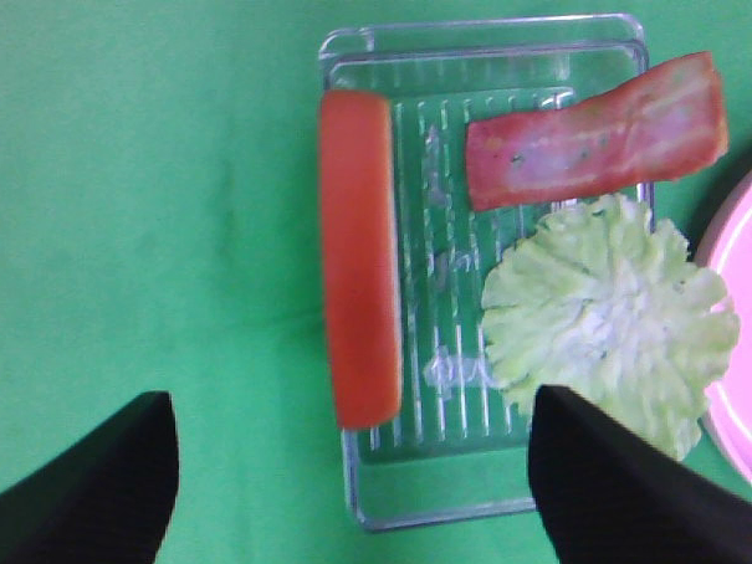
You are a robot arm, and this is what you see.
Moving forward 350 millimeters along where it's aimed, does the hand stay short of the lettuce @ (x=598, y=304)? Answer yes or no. No
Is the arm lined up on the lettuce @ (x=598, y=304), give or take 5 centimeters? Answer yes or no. No
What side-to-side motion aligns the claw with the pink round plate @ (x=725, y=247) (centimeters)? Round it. Estimate: 17 centimeters to the right.
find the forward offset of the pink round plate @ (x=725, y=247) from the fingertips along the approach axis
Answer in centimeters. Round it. 16 centimeters in the pointing direction.
